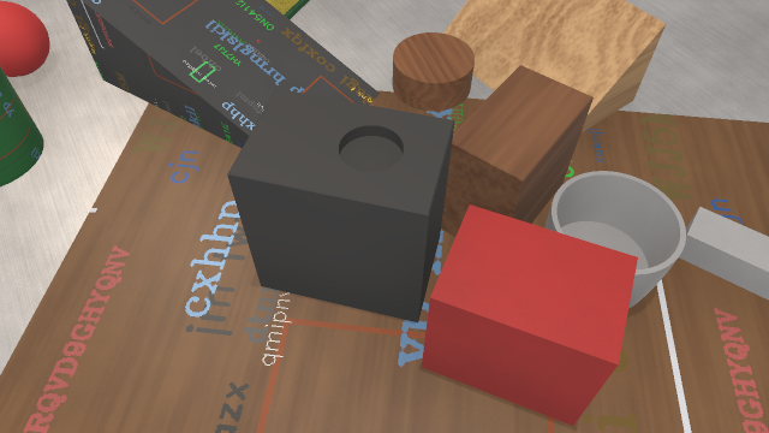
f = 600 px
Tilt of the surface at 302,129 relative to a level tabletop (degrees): 0
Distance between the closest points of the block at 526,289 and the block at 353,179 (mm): 8
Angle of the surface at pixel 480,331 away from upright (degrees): 0
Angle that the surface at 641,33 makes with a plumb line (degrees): 49
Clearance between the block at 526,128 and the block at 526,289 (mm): 18
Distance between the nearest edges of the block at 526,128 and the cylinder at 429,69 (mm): 43
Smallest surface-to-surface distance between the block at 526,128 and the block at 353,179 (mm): 4
